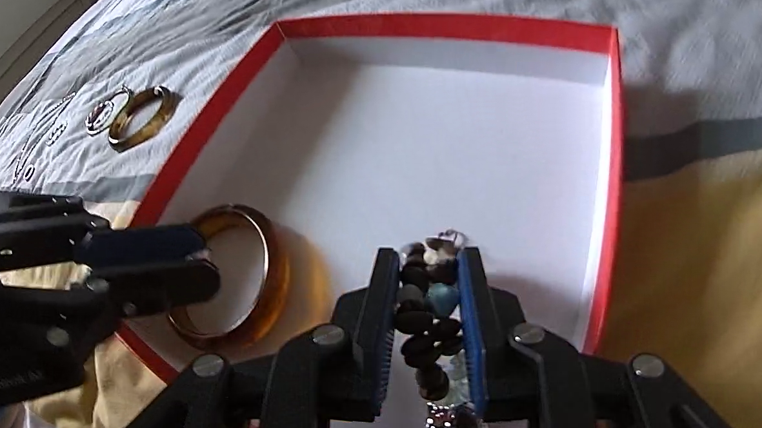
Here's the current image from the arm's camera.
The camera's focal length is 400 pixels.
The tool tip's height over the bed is 1.7 centimeters.
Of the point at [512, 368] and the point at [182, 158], the point at [182, 158] is lower.
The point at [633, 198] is 0.0 centimeters above the bed.
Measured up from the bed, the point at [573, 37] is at 3.0 centimeters.
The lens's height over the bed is 13.6 centimeters.
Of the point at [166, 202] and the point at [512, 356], the point at [166, 202] is lower.
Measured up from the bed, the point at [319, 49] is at 1.7 centimeters.
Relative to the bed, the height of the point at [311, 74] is 0.0 centimeters.
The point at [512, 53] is 1.7 centimeters above the bed.
